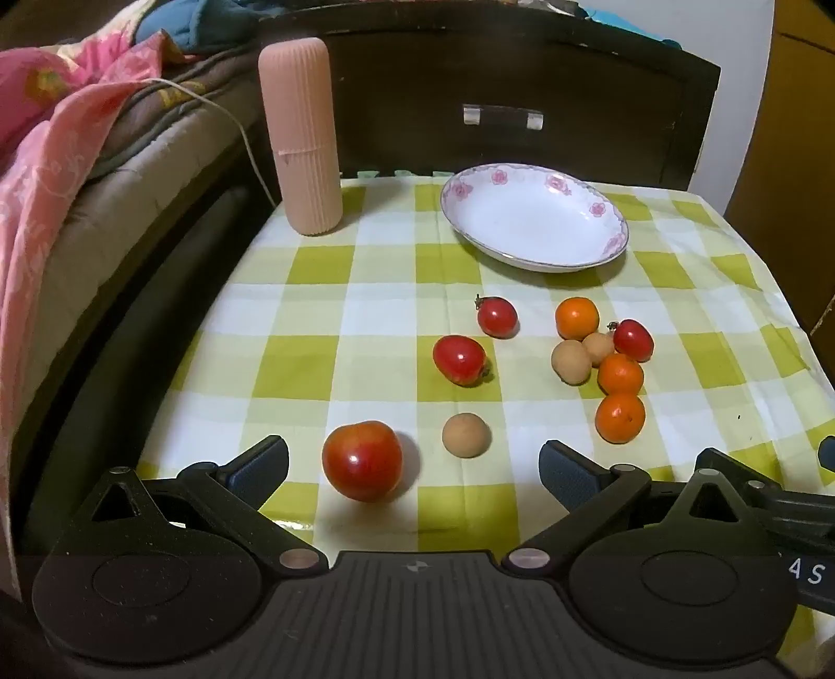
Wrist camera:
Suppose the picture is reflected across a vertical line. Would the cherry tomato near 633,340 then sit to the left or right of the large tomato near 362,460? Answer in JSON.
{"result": "left"}
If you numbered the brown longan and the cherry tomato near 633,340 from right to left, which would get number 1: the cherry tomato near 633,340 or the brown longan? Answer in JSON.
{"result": "the cherry tomato"}
